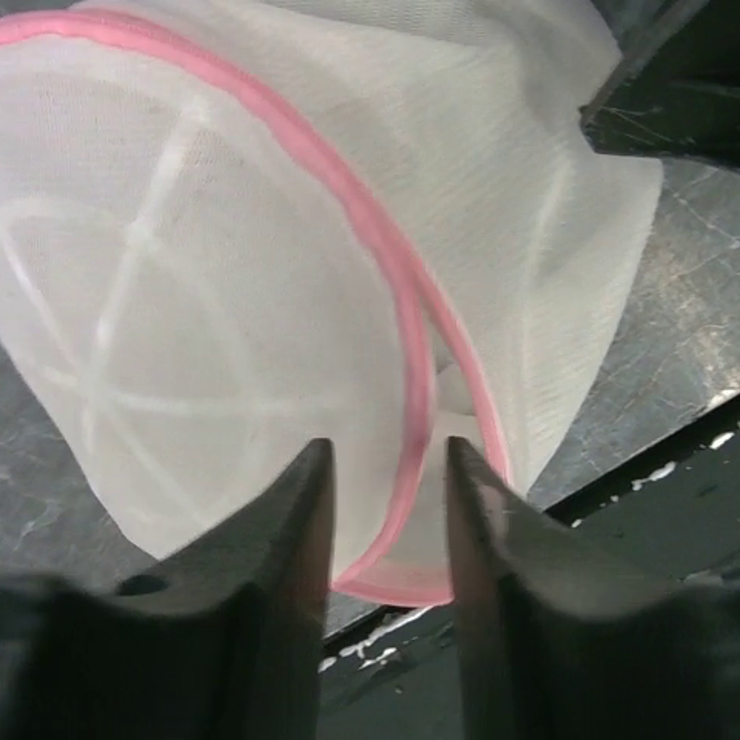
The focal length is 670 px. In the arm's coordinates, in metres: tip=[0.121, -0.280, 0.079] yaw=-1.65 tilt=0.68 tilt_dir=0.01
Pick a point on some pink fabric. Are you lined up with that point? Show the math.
Pink fabric: at (114, 30)
Spot straight below the gripper: (393, 429)
Error right in the image ≈ -0.061 m
Error up in the image ≈ 0.093 m
Image right, in the arm's axes = (cos(yaw), sin(yaw)) = (cos(-1.65), sin(-1.65)) = (-0.079, -0.997)
Image up, in the arm's axes = (-sin(yaw), cos(yaw)) = (0.997, -0.079)
Move = error right · image right + error up · image up = -0.061 · (-0.079, -0.997) + 0.093 · (0.997, -0.079) = (0.098, 0.053) m
Goal = tip + move = (0.121, -0.280) + (0.098, 0.053) = (0.219, -0.227) m
Length of the move = √(0.098² + 0.053²) = 0.111 m
Lined up (within 0.02 m)? 0.111 ≥ 0.02, so no
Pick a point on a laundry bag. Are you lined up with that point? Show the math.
Laundry bag: at (296, 222)
Spot straight below the gripper: (393, 429)
Error right in the image ≈ -0.023 m
Error up in the image ≈ 0.050 m
Image right, in the arm's axes = (cos(yaw), sin(yaw)) = (cos(-1.65), sin(-1.65)) = (-0.079, -0.997)
Image up, in the arm's axes = (-sin(yaw), cos(yaw)) = (0.997, -0.079)
Move = error right · image right + error up · image up = -0.023 · (-0.079, -0.997) + 0.050 · (0.997, -0.079) = (0.052, 0.019) m
Goal = tip + move = (0.121, -0.280) + (0.052, 0.019) = (0.173, -0.261) m
Length of the move = √(0.052² + 0.019²) = 0.055 m
Lined up (within 0.02 m)? 0.055 ≥ 0.02, so no
